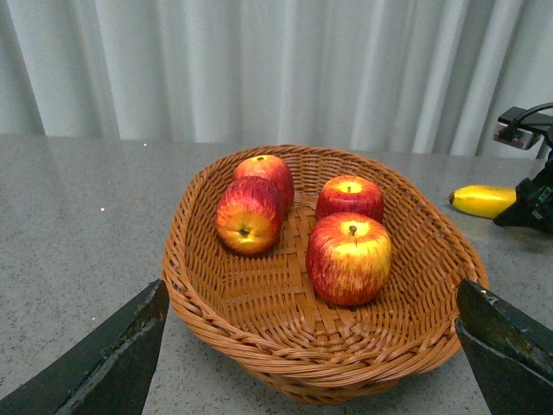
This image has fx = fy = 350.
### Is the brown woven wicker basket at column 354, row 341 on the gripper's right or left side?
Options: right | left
right

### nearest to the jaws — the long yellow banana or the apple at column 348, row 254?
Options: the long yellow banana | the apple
the apple

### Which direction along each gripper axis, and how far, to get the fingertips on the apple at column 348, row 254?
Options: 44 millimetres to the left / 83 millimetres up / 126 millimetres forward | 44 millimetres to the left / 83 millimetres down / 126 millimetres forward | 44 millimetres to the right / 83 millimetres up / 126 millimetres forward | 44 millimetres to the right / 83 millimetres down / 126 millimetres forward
44 millimetres to the right / 83 millimetres down / 126 millimetres forward

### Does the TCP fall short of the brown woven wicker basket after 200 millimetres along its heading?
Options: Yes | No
No

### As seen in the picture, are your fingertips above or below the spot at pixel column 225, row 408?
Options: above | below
above

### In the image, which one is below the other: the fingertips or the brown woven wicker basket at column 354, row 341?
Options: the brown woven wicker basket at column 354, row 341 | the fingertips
the brown woven wicker basket at column 354, row 341

